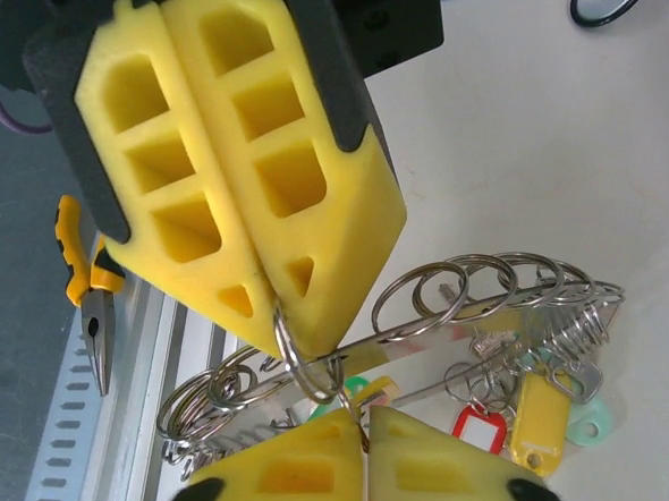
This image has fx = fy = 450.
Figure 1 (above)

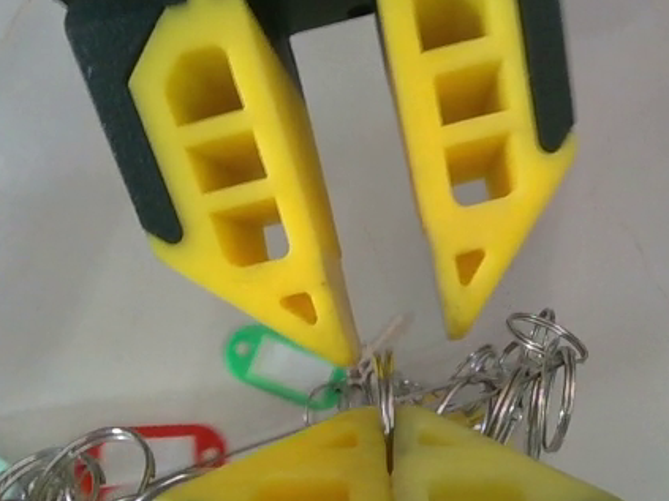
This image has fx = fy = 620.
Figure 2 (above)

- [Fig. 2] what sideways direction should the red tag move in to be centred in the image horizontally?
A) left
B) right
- B
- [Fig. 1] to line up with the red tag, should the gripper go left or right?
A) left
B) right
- B
